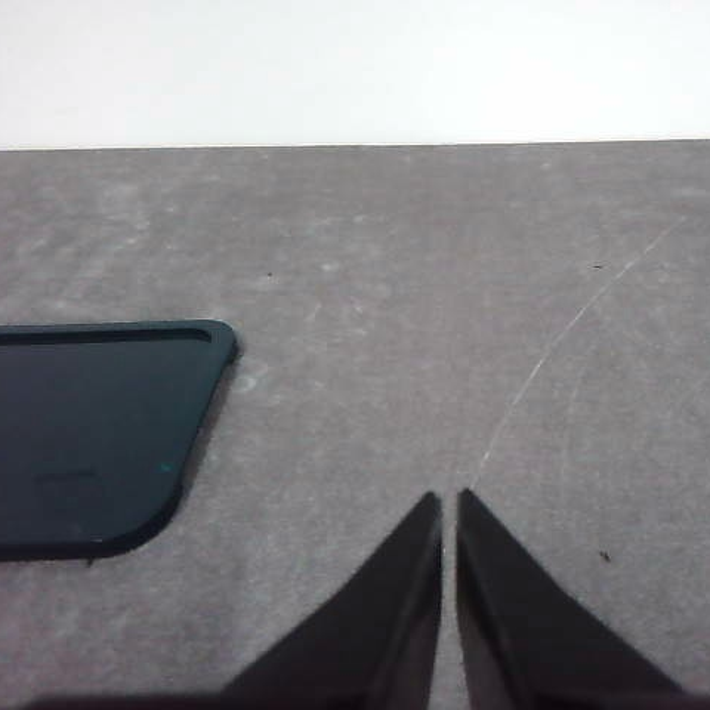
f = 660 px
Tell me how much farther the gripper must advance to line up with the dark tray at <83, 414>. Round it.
Looks like 7 in.
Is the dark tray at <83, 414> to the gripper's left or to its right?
For the dark tray at <83, 414>, it's left.
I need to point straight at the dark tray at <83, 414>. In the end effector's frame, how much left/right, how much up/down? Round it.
You'd move 7 in to the left and 3 in down.
